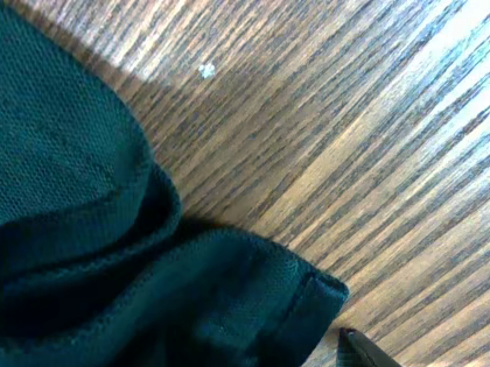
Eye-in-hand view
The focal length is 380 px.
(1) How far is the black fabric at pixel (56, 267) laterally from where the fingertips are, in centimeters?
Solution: The left/right displacement of the black fabric at pixel (56, 267) relative to the tool tip is 3.9 centimeters to the left.
